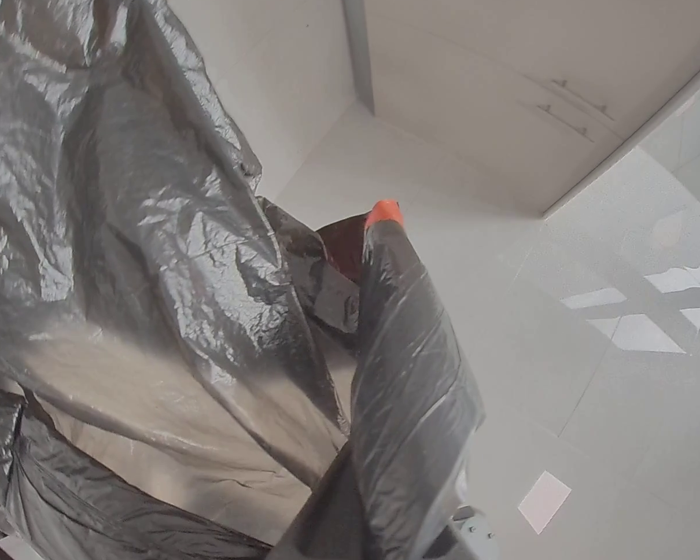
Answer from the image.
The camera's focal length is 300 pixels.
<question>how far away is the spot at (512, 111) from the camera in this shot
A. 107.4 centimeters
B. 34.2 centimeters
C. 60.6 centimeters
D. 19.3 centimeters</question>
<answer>C. 60.6 centimeters</answer>
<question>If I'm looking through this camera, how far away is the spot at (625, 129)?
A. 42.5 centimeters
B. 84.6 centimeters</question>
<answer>A. 42.5 centimeters</answer>
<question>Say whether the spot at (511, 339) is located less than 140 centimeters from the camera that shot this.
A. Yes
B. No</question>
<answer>A. Yes</answer>
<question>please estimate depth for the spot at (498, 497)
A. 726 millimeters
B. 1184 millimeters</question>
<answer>A. 726 millimeters</answer>
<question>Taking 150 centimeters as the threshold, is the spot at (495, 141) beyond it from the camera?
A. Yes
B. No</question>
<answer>B. No</answer>
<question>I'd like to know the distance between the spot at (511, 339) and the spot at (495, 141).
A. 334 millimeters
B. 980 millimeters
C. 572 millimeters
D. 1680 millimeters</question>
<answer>C. 572 millimeters</answer>
